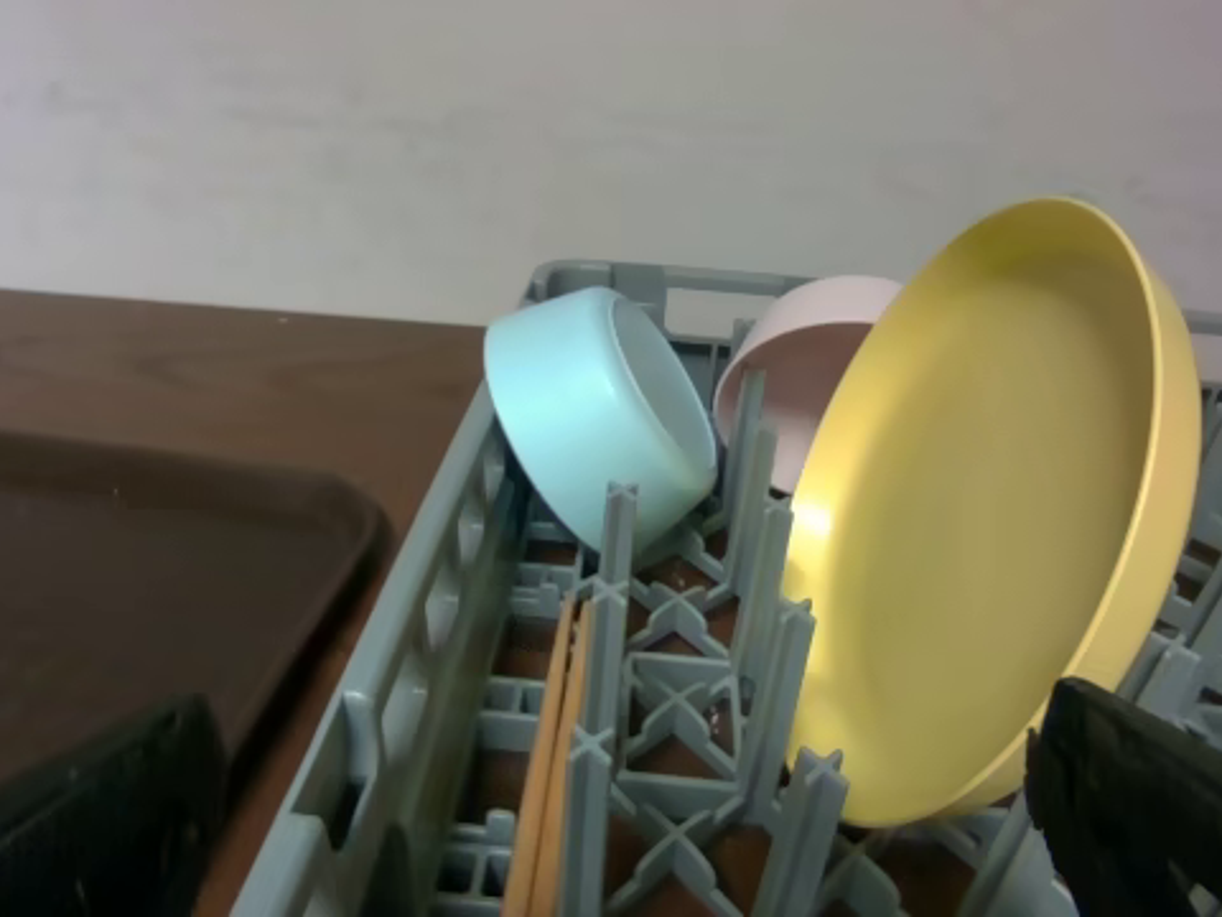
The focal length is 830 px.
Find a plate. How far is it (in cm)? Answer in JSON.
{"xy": [1004, 510], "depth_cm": 23.6}
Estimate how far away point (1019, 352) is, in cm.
24.6
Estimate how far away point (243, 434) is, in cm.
46.4
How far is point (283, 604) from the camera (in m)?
0.347
